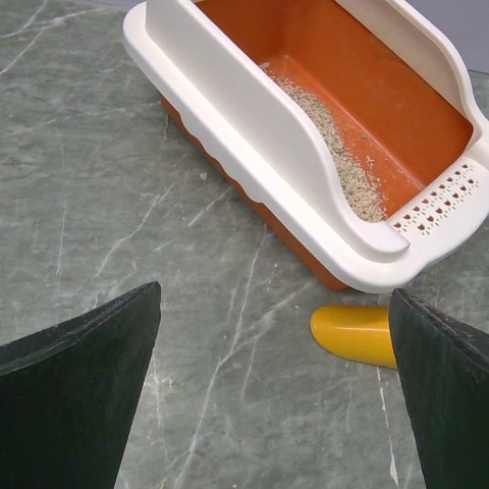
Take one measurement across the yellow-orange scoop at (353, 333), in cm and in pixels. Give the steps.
Physical span ≈ 5.4 cm
Edges: (352, 359), (355, 306)
Span in the image = √((355 - 352)² + (359 - 306)²) = 53 px
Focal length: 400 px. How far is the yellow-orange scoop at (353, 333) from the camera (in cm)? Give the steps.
Depth = focal length × physical span / span in the image = 400 × 5.4 / 53 = 40.8 cm
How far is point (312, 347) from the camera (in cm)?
40.2
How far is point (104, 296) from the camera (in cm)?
37.3
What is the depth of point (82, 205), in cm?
40.7
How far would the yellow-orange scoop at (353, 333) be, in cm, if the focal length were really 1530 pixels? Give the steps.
Depth = focal length × physical span / span in the image = 1530 × 5.4 / 53 = 155.9 cm
